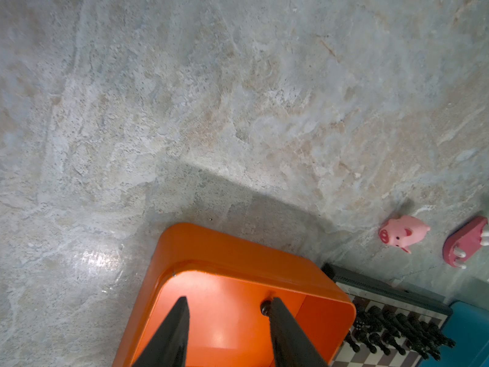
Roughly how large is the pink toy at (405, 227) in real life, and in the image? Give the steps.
Physical size ≈ 4.0 cm
Edges: (392, 246), (413, 217)
Size in pixels = √((413 - 392)² + (246 - 217)²) = 36 px
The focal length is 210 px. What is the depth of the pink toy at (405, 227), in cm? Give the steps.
Depth = focal length × physical size / size in pixels = 210 × 4.0 / 36 = 23.3 cm
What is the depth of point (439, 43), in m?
0.207
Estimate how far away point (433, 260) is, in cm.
30.8
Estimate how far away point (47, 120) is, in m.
0.136
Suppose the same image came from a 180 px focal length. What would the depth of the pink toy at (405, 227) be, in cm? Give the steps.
Depth = focal length × physical size / size in pixels = 180 × 4.0 / 36 = 20.0 cm
